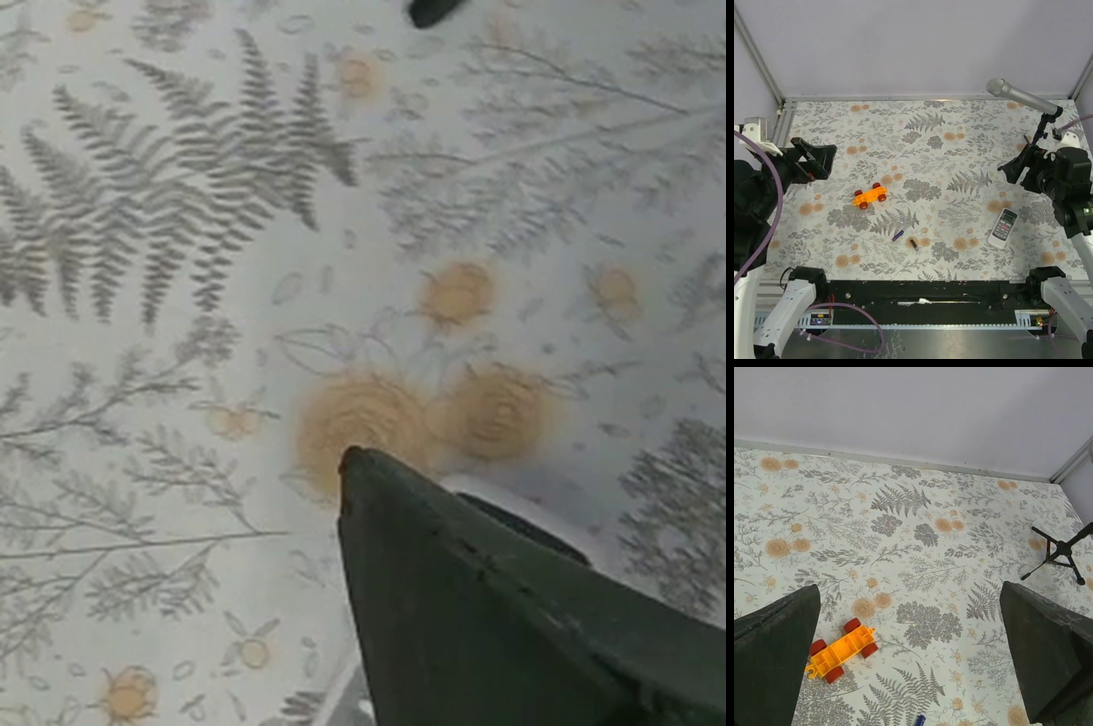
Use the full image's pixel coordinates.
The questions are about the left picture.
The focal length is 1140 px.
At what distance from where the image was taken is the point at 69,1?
41.4cm

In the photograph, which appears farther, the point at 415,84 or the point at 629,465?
the point at 415,84

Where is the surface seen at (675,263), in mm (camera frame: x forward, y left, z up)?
(365, -88, 30)

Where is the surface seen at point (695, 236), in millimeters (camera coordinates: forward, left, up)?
(365, -94, 37)

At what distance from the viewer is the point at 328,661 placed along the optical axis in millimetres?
372

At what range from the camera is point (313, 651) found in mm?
373

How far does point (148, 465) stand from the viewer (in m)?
0.39

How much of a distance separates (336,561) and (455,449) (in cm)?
5.2

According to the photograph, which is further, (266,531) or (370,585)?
(266,531)

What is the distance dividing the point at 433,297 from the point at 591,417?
5.9 centimetres

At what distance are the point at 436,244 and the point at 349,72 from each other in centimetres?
6.7

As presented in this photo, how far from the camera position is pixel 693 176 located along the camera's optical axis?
1.203 ft

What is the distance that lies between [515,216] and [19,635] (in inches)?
8.72

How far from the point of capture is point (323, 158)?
389 millimetres

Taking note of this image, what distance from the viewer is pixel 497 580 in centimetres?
10.2

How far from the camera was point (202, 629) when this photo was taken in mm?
381

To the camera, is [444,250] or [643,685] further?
[444,250]
